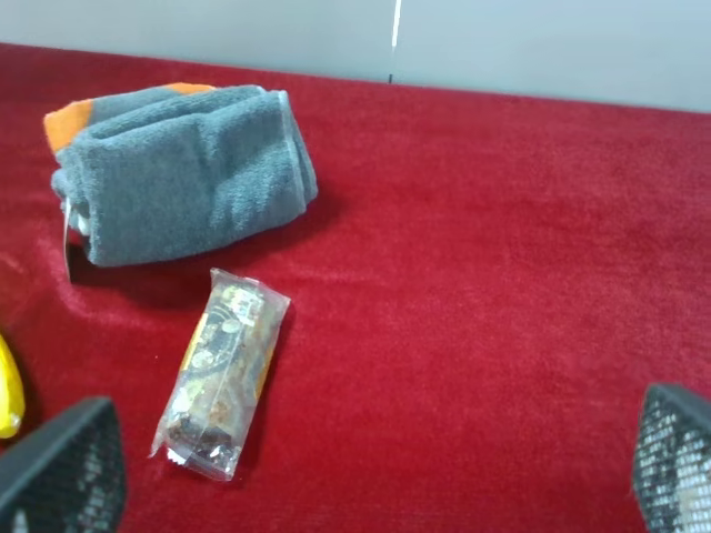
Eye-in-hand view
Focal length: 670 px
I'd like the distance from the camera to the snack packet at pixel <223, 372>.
about 0.403 m
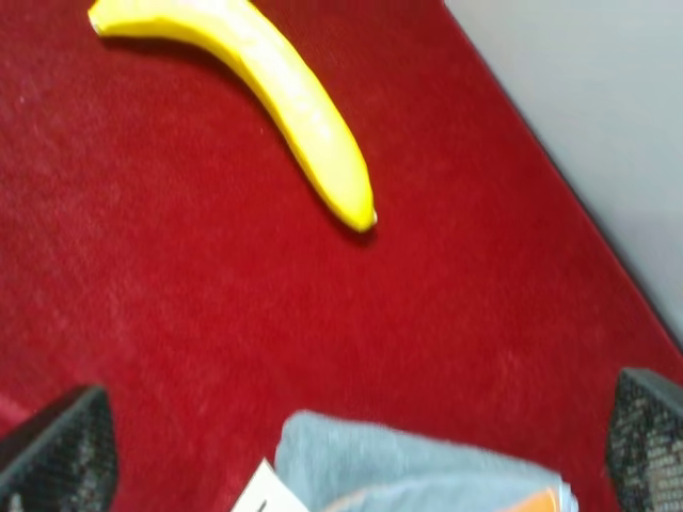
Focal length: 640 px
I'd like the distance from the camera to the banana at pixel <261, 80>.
about 0.346 m
